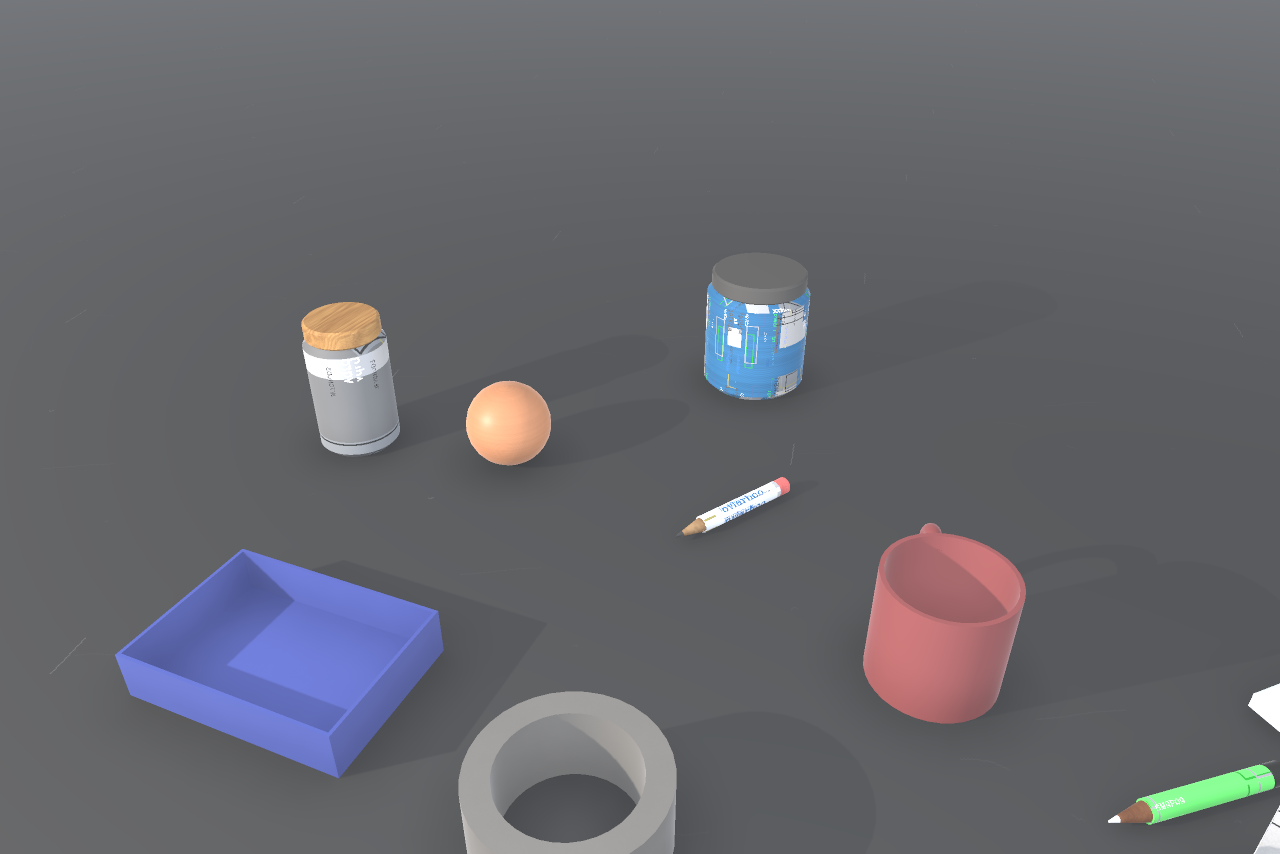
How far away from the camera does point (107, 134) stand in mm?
1576

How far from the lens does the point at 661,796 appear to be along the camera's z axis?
0.472 m

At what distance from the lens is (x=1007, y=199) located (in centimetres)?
132.5

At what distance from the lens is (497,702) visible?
58.3 centimetres

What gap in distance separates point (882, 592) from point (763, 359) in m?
0.327

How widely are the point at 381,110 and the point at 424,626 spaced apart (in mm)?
1332

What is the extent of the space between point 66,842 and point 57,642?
0.160m

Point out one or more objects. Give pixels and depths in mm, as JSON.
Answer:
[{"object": "marker", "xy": [1202, 794], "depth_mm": 515}]

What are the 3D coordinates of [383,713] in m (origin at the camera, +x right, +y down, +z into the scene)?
(-0.147, 0.164, 0.567)

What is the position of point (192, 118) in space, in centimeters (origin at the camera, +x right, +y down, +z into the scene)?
(-74.9, -51.6, 165.6)

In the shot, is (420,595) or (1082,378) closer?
(420,595)

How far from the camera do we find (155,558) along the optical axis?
2.275ft

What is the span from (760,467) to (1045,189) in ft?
2.678

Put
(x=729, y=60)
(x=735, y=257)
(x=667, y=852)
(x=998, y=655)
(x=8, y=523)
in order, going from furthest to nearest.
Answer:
(x=729, y=60), (x=735, y=257), (x=8, y=523), (x=998, y=655), (x=667, y=852)

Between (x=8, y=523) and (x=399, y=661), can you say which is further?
(x=8, y=523)

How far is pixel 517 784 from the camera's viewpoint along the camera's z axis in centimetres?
52.3

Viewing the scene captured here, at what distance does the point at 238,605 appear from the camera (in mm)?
649

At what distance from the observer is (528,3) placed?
260.9 cm
